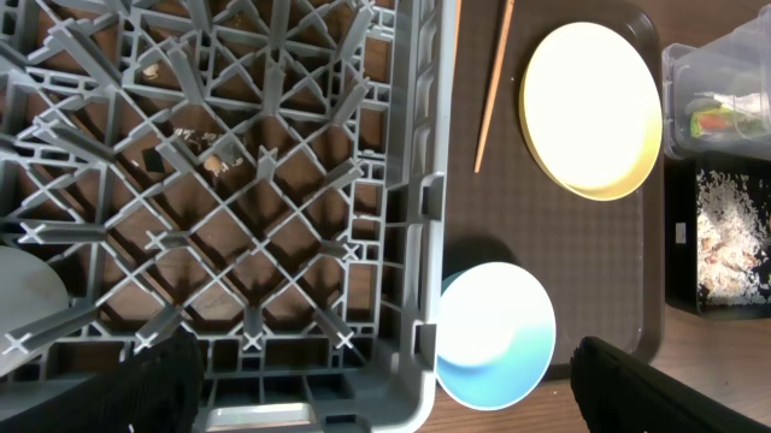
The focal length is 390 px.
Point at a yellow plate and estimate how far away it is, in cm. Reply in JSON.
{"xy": [590, 108], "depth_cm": 41.8}
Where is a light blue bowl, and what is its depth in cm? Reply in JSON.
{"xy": [488, 386], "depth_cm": 33.4}
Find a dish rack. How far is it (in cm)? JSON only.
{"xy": [188, 106], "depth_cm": 28.8}
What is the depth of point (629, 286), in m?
0.427
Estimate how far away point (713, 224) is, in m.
0.475
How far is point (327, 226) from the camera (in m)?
0.319
